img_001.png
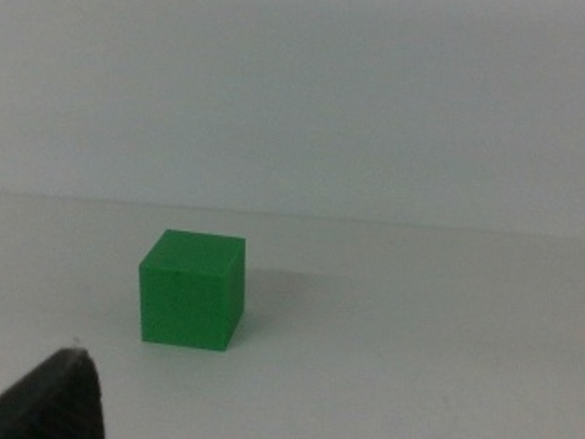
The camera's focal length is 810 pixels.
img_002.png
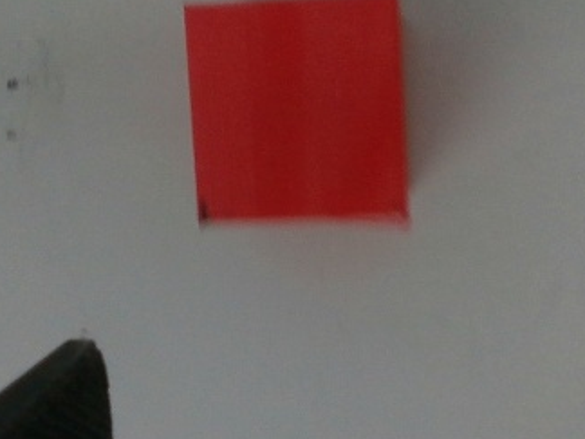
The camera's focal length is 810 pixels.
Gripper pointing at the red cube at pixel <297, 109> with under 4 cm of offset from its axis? Yes.
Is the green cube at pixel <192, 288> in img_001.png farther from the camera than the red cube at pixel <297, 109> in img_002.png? Yes.
